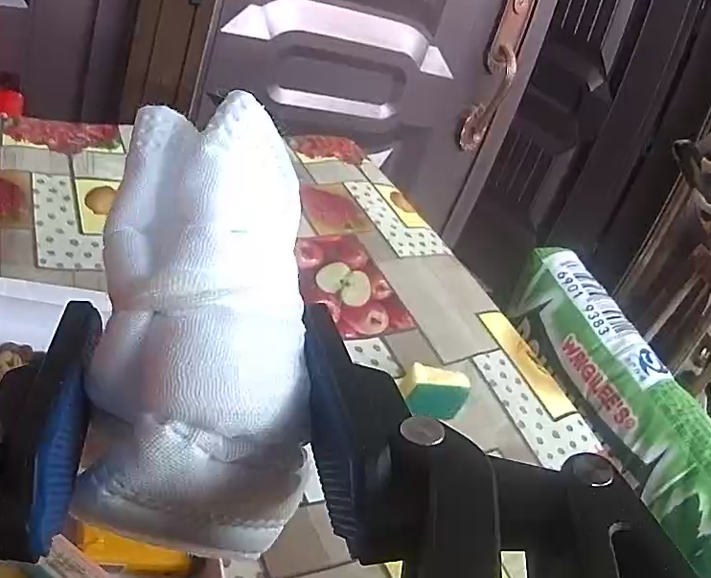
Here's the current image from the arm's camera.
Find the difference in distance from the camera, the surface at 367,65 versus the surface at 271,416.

The surface at 367,65 sits 39.1 inches further back.

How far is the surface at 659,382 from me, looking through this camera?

29.8 inches from the camera.

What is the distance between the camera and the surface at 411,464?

Looks like 3.3 inches.

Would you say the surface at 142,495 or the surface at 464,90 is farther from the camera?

Looks like the surface at 464,90.

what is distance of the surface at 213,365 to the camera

3.5 inches or so.

